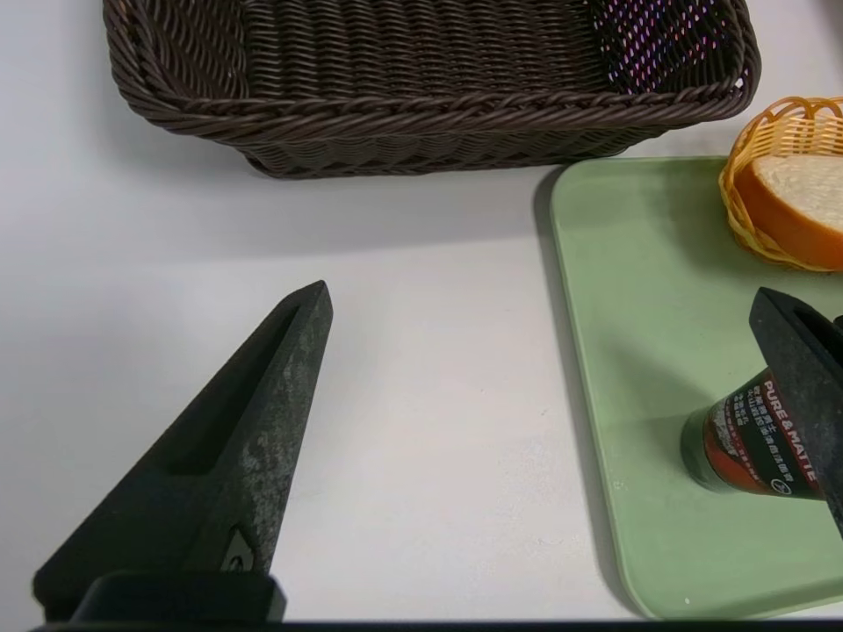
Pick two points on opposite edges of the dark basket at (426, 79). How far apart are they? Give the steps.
Real span ≈ 28.4 cm
Edges: (118, 89), (756, 89)
Apparent span = 756 - 118 = 638 px
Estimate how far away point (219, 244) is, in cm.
31.2
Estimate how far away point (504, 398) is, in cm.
30.9
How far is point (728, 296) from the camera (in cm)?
35.2
